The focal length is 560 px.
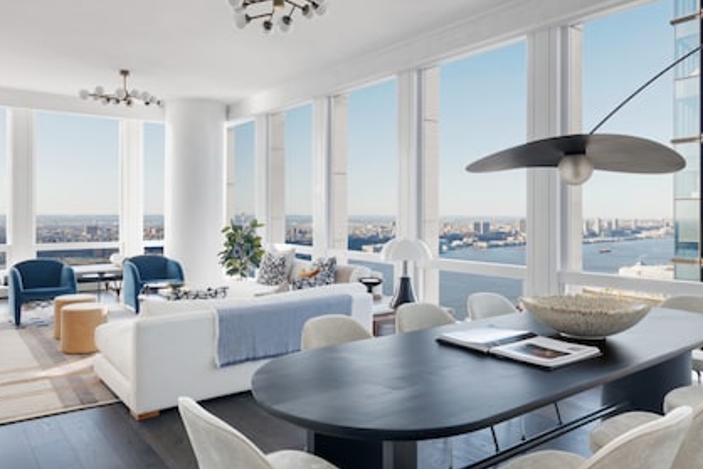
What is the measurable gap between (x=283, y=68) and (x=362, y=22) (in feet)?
6.29

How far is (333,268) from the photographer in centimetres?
588

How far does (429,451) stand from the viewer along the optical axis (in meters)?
3.07

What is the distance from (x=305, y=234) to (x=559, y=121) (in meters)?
4.09

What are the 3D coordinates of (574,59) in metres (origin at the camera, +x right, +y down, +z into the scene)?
(1.80, -1.42, 4.60)

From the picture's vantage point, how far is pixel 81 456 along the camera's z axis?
116 inches

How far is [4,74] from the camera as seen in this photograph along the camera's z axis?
6967 mm

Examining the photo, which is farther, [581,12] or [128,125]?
[128,125]

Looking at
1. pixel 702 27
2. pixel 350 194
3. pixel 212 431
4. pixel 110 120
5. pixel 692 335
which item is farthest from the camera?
pixel 110 120

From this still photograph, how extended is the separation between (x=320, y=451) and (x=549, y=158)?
5.78 ft

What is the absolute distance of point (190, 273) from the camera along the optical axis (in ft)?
27.9

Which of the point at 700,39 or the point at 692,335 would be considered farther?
the point at 700,39

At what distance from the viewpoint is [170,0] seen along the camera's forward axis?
179 inches

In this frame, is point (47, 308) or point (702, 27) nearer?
point (702, 27)

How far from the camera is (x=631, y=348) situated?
2.31 m

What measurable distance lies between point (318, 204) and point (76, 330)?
3.40 meters

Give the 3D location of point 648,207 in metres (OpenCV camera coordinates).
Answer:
(2.19, -0.21, 4.27)

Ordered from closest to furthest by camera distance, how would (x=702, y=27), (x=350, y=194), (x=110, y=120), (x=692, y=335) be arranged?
1. (x=692, y=335)
2. (x=702, y=27)
3. (x=350, y=194)
4. (x=110, y=120)

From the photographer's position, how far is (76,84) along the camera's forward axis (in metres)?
7.54

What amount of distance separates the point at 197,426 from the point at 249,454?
0.56 feet

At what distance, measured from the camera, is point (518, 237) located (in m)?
5.03

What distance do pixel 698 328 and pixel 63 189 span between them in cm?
854

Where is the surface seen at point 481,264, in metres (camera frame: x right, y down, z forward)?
(1.21, 0.28, 5.32)
